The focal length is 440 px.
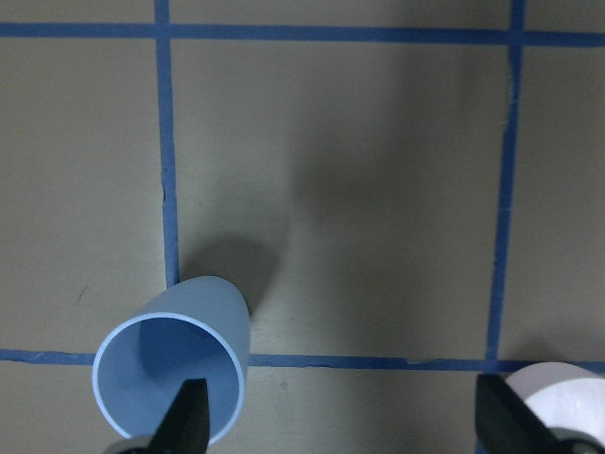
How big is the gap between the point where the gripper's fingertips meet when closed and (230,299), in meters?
0.139

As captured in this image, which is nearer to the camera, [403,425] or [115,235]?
[115,235]

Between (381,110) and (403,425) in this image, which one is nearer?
(381,110)

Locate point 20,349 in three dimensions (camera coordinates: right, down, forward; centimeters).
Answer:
(-22.0, 9.3, 33.7)

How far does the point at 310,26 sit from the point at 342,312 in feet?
0.665

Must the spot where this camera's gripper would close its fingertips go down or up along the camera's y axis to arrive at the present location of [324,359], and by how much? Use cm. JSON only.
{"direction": "down", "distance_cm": 4.4}

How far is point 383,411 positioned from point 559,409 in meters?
0.123

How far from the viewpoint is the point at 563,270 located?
1.060 feet

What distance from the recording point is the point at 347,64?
0.297 metres

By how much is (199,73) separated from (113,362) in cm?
19.1

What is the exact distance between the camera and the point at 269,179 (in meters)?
0.312

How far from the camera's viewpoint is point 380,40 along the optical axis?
0.293 m

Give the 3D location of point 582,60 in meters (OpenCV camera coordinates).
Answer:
(0.187, -0.114, 0.294)

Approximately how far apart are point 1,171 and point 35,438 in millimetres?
213

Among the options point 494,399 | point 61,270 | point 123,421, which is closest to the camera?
point 494,399

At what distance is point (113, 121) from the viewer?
0.305 metres

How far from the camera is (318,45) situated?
29.4 cm

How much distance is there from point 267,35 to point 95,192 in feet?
0.535

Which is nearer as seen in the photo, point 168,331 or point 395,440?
point 168,331

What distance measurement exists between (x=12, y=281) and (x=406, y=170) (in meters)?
0.301

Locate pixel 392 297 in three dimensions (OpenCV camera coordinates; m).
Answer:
(0.066, 0.051, 0.328)

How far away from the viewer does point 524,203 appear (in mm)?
314

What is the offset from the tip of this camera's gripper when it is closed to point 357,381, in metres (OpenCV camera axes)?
(0.029, 0.062, 0.181)

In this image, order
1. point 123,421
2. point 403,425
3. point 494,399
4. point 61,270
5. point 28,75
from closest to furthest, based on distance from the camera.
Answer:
point 494,399 < point 123,421 < point 28,75 < point 61,270 < point 403,425

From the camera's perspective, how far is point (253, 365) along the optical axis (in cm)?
34.0

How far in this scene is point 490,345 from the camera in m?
0.335

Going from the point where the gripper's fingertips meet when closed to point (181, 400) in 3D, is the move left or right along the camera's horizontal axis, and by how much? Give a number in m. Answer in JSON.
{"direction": "left", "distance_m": 0.049}
